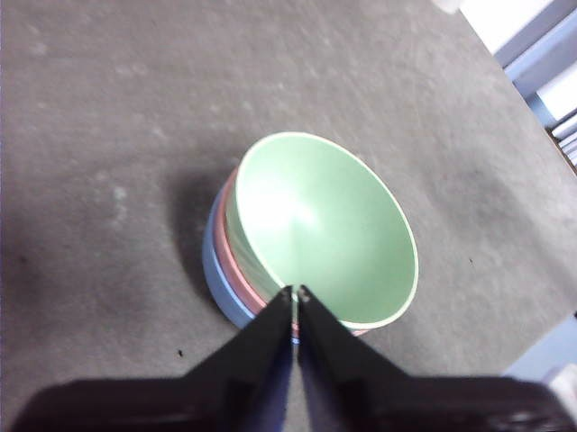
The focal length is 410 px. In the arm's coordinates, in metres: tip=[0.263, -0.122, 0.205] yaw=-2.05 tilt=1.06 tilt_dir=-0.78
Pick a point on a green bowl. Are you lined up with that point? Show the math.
Green bowl: pixel (325, 229)
Where the gripper would land if lowered straight down: (158, 409)
Error right in the picture ≈ 0.108 m
Error up in the picture ≈ 0.148 m
Picture right, in the arm's axes = (cos(yaw), sin(yaw)) = (cos(-2.05), sin(-2.05)) = (-0.461, -0.887)
Picture up, in the arm's axes = (-sin(yaw), cos(yaw)) = (0.887, -0.461)
Move = error right × picture right + error up × picture up = 0.108 × (-0.461, -0.887) + 0.148 × (0.887, -0.461) = (0.081, -0.164) m
New position = tip + move = (0.263, -0.122) + (0.081, -0.164) = (0.344, -0.286) m
Length of the move = √(0.081² + (-0.164)²) = 0.183 m
Lined up (within 0.02 m)? 0.183 ≥ 0.02, so no
